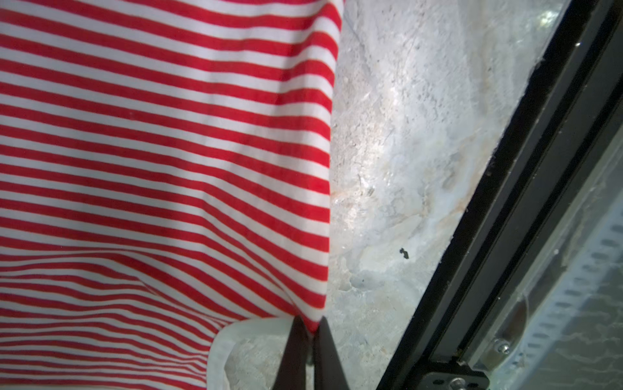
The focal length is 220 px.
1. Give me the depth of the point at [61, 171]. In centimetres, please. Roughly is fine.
The point at [61, 171] sits about 12 cm away.
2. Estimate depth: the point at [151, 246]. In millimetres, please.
The depth is 131 mm.
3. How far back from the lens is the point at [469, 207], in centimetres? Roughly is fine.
The camera is 15 cm from the point at [469, 207].
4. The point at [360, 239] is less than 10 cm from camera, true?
no
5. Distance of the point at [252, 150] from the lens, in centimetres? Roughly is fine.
About 11 cm from the camera.
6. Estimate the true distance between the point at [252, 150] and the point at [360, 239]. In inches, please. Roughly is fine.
Looks like 3 in.
